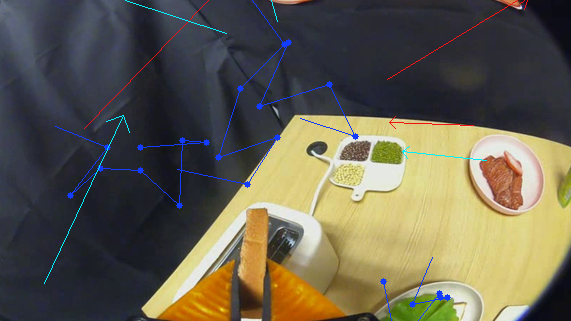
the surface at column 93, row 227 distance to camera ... 21.7 in
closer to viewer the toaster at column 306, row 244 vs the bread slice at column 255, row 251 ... the bread slice
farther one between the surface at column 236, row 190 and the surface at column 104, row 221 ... the surface at column 236, row 190
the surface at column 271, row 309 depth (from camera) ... 3.2 in
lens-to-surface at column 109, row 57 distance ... 20.2 in
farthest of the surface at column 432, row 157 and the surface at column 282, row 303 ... the surface at column 432, row 157
